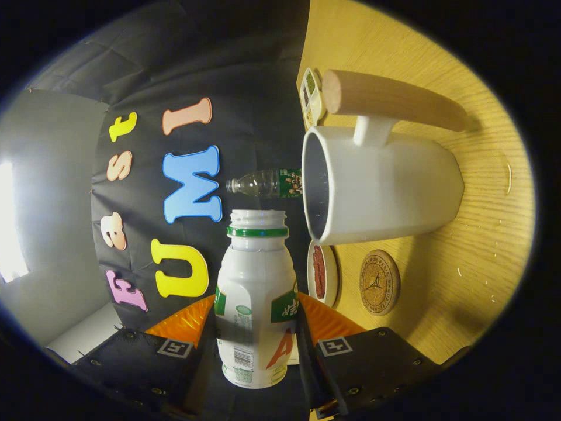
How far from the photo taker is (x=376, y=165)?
0.074 m

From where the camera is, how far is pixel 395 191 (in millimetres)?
77

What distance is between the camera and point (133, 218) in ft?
2.555

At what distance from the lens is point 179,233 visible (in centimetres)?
76.6

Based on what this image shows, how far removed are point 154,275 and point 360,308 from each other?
950 millimetres

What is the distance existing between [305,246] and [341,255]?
1.391 ft

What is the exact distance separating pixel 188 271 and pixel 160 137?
78.2 centimetres

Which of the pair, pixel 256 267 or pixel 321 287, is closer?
pixel 256 267

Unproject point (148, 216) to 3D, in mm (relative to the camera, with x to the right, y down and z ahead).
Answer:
(-641, 28, 775)

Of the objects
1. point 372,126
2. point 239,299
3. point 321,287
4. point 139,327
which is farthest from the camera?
point 139,327

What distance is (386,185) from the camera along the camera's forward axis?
76 millimetres

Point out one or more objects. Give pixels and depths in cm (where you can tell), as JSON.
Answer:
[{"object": "white cup", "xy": [382, 186], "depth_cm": 7.6}, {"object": "white bottle", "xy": [256, 304], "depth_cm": 9.1}, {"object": "clear plastic bottle", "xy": [265, 182]}, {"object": "round cork coaster", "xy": [380, 282], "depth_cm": 16.7}, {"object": "small dish", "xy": [321, 275]}, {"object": "wooden table", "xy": [469, 246]}]

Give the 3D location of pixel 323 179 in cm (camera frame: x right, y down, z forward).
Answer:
(3.3, -2.7, 14.1)

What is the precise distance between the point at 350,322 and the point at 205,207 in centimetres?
77.1

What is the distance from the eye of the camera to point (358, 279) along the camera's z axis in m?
0.234

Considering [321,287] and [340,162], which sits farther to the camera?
[321,287]

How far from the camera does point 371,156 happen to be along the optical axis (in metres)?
0.074

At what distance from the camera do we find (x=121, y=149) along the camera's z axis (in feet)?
2.601
